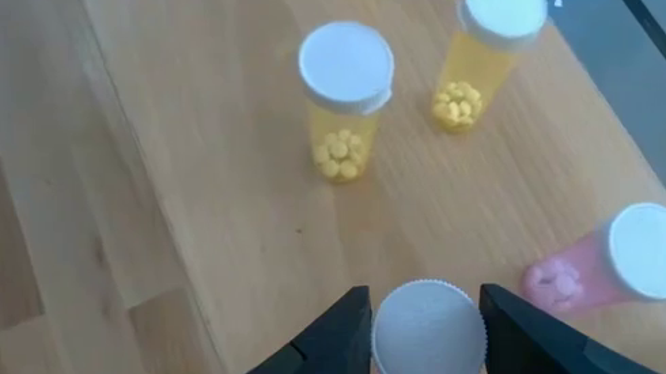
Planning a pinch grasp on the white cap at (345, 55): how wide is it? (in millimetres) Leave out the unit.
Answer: 25
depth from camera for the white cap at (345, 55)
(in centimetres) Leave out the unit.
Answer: 12.1
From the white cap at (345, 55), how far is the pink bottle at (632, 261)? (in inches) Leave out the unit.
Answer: 3.7
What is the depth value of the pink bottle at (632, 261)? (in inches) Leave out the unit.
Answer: 4.4
